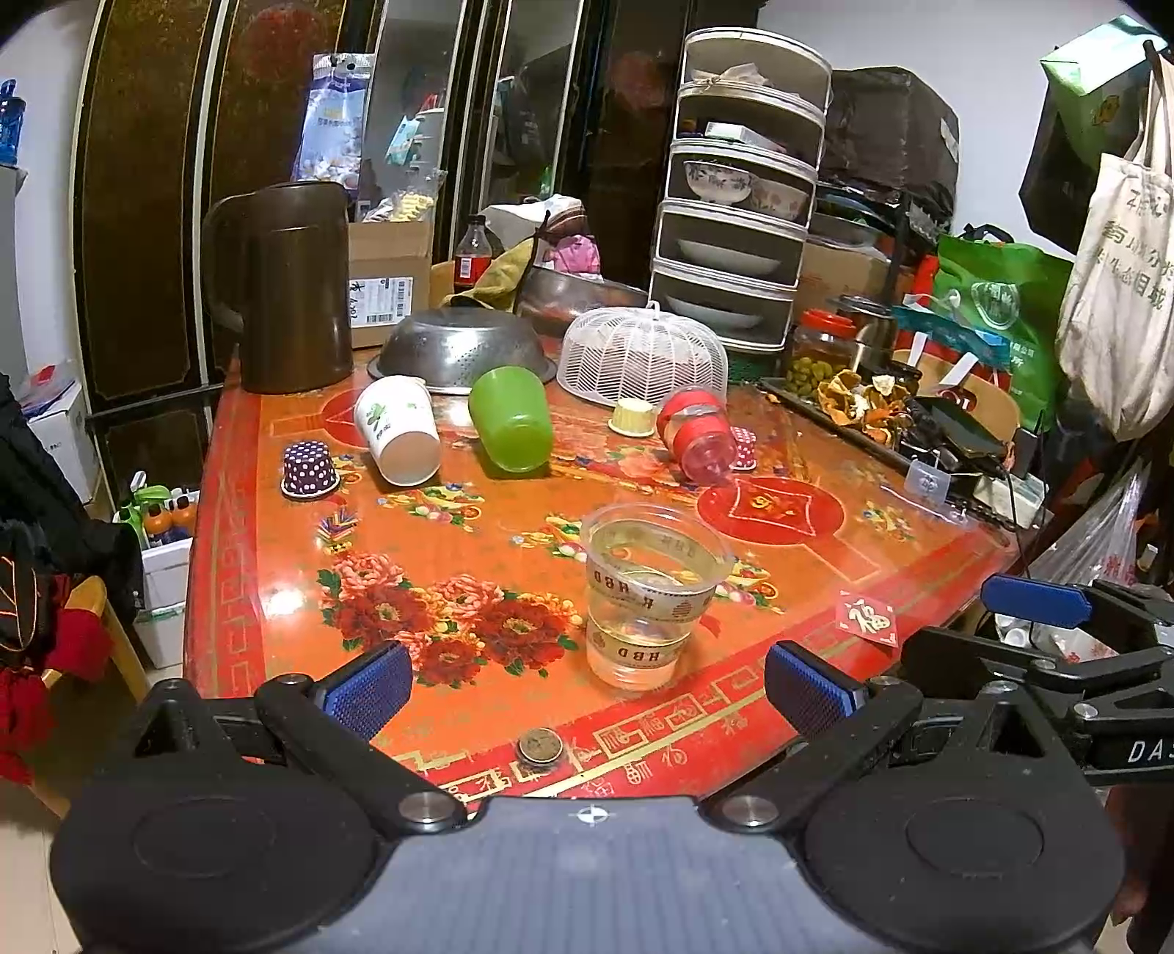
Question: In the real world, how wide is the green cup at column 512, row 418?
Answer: 0.062 meters

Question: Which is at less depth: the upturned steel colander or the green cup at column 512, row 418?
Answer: the green cup

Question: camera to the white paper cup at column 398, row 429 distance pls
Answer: 0.380 meters

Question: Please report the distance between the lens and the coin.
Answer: 0.229 meters

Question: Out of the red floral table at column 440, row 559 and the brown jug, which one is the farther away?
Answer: the brown jug

